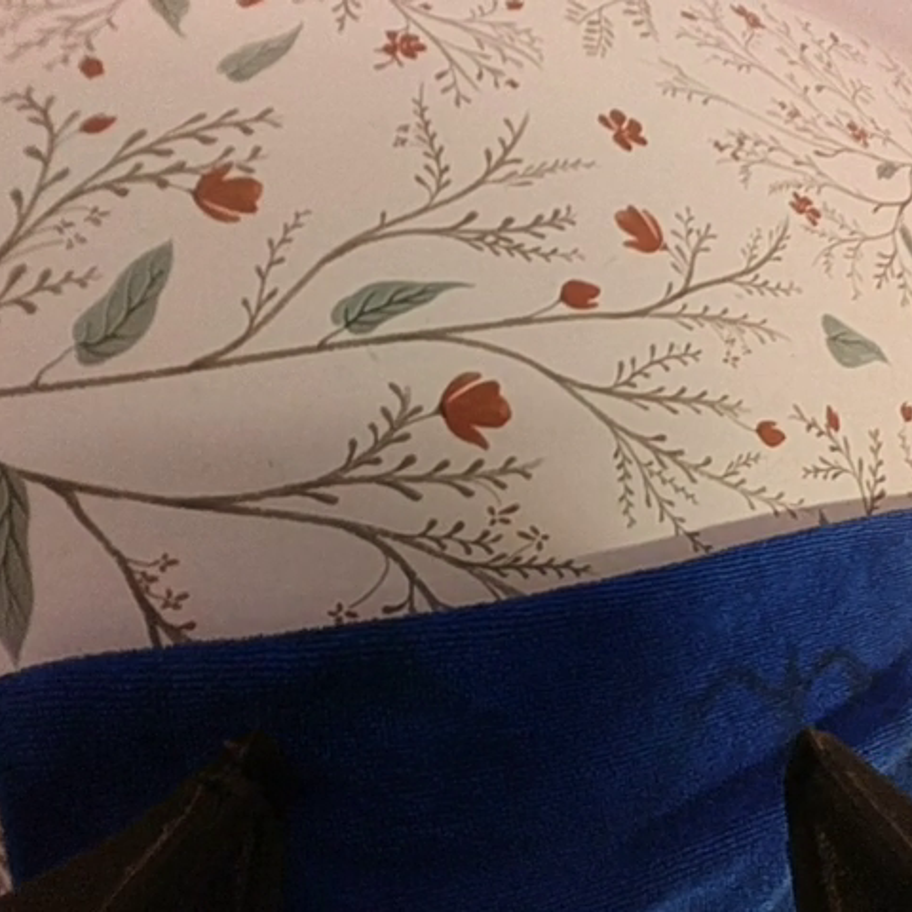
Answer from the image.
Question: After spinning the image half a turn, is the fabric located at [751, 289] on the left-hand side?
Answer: Yes

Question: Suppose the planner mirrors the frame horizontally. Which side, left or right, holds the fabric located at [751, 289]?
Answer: Left

